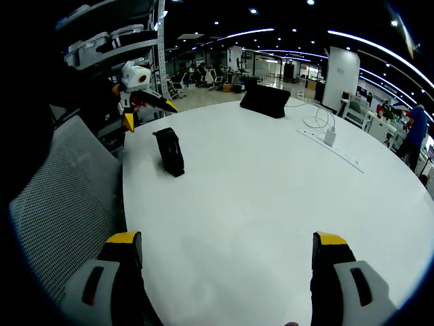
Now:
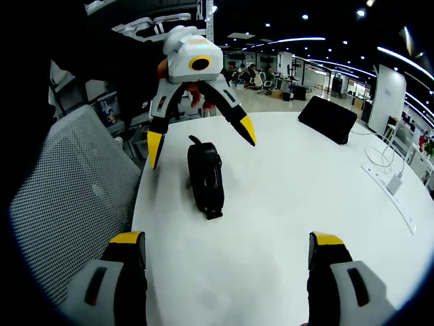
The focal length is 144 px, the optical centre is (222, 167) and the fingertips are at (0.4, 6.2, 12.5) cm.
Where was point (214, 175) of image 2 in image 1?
[175, 146]
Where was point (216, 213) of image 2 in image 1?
[180, 171]
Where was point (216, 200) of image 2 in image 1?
[178, 161]
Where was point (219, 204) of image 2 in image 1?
[181, 164]
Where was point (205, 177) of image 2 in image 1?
[169, 146]
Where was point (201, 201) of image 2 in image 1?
[169, 164]
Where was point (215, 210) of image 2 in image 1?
[178, 169]
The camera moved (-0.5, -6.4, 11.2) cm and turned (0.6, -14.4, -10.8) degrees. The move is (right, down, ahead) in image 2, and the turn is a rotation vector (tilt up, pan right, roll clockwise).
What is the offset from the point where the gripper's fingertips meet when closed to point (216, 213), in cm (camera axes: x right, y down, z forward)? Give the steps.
Same point in image 1: (180, 171)
Lens distortion: small
Without the rotation = (180, 171) rotated by (-0.6, 14.4, 10.8) degrees = (217, 168)
Parallax in y = 168 - 213 = -45 px
Pixels from centre = 168 - 167 = 1 px
Depth = (focal length * move down - pixels from centre * move ahead) / parallax = (144 * (-6.4) - 1 * 11.2) / (-45) = (-921.6 - 11.2) / (-45) = -932.8 / (-45) = 20.7 cm
Right of the camera ≈ -0.9 cm
Down from the camera ≈ 6.9 cm
From the fingertips = (right, down, depth) - fingertips = (-0.9, 6.9, 20.7) - (0.4, 6.2, 12.5) = (-1.3, 0.7, 8.2) cm
Between the fingers? no
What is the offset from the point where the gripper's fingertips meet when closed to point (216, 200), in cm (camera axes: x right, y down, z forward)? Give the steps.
Same point in image 1: (178, 161)
Lens distortion: small
Without the rotation = (178, 161) rotated by (-0.6, 14.4, 10.8) degrees = (217, 158)
Parallax in y = 158 - 200 = -42 px
Pixels from centre = 158 - 167 = -9 px
Depth = (focal length * move down - pixels from centre * move ahead) / parallax = (144 * (-6.4) - (-9) * 11.2) / (-42) = (-921.6 - (-100.8)) / (-42) = -820.8 / (-42) = 19.5 cm
Right of the camera = (x - centre x) * depth / focal length = (216 - 222) * 19.5 / 144 = -0.8 cm
Down from the camera = (y - centre y) * depth / focal length = (200 - 167) * 19.5 / 144 = 4.5 cm
From the fingertips = (right, down, depth) - fingertips = (-0.8, 4.5, 19.5) - (0.4, 6.2, 12.5) = (-1.2, -1.7, 7.0) cm
Between the fingers? no
